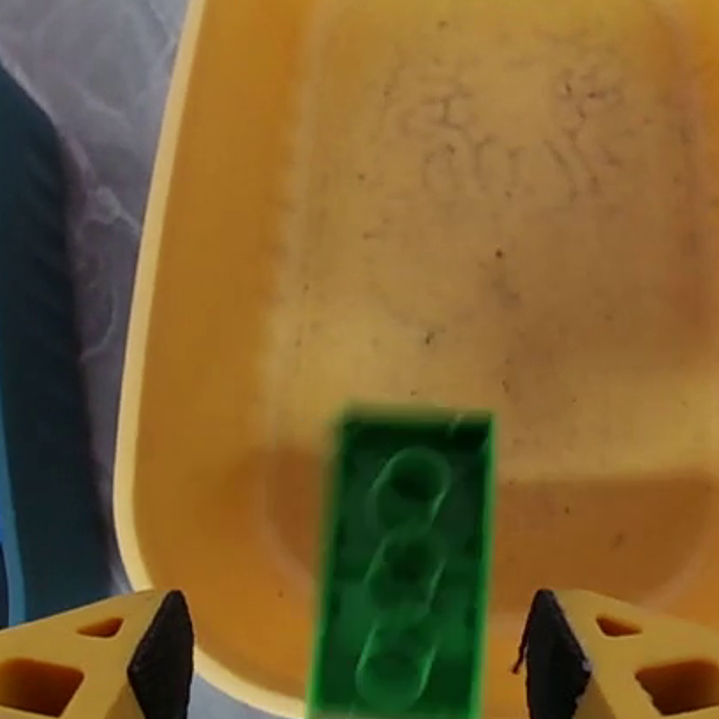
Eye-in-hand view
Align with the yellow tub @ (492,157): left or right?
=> Right
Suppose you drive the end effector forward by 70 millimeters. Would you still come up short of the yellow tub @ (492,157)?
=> Yes
